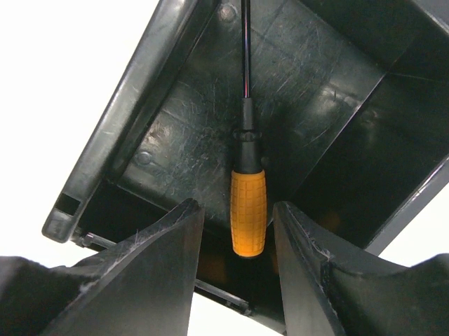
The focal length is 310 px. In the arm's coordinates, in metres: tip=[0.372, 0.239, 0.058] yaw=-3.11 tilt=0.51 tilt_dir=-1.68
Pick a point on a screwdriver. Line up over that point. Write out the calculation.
Screwdriver: at (248, 180)
Spot straight below the gripper: (234, 183)
Gap right in the image ~ 0.008 m
Gap up in the image ~ 0.003 m
Image right, in the arm's axes = (cos(yaw), sin(yaw)) = (cos(-3.11), sin(-3.11)) = (-1.000, -0.032)
Image up, in the arm's axes = (-sin(yaw), cos(yaw)) = (0.032, -1.000)
Move = gap right * image right + gap up * image up = 0.008 * (-1.000, -0.032) + 0.003 * (0.032, -1.000) = (-0.008, -0.003) m
New position = tip + move = (0.372, 0.239) + (-0.008, -0.003) = (0.364, 0.236) m
Length of the move = sqrt((-0.008)**2 + (-0.003)**2) = 0.009 m
Lined up before moving (within 0.02 m)? 0.009 < 0.02, so yes
